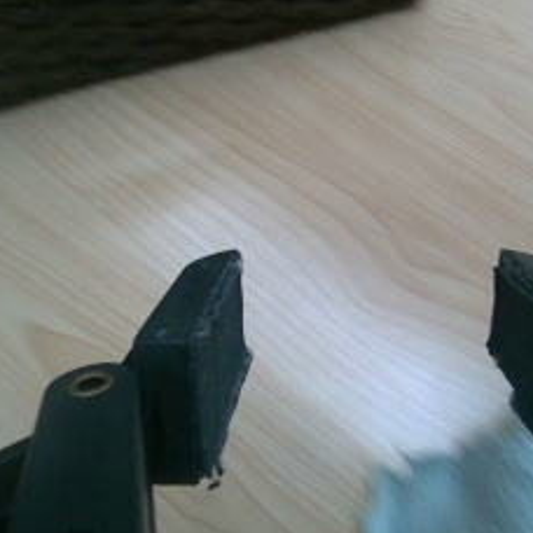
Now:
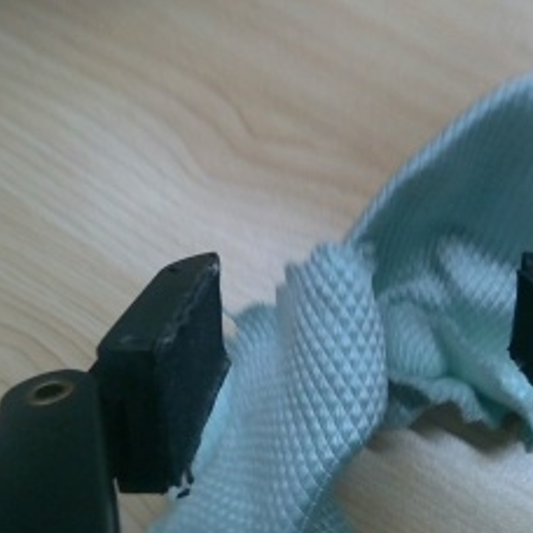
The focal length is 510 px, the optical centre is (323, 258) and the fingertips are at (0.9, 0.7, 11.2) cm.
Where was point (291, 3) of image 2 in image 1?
[440, 133]
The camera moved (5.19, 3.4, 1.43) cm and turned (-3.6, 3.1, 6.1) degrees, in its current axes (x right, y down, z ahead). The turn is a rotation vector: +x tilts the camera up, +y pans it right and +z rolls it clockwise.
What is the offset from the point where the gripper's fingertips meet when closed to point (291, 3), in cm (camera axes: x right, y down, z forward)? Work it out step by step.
In image 1: (440, 133)
Lens distortion: small
Corrected for the turn = (440, 133) rotated by (3.6, -3.1, -6.1) degrees = (397, 90)
Disparity in x = 397 - 291 = 106 px
Pixels from centre = 397 - 323 = 74 px
Depth = (focal length * move right - pixels from centre * move ahead) / disparity = (510 * 5.19 - 74 * 1.43) / 106 = (2646.9 - 105.82) / 106 = 2541.08 / 106 = 24.0 cm
Right of the camera = (x - centre x) * depth / focal length = (291 - 323) * 24.0 / 510 = -1.5 cm
Down from the camera = (y - centre y) * depth / focal length = (3 - 258) * 24.0 / 510 = -12.0 cm
Offset = (right, down, depth) - fingertips = (-1.5, -12.0, 24.0) - (0.9, 0.7, 11.2) = (-2.4, -12.7, 12.8) cm
Between the fingers? no
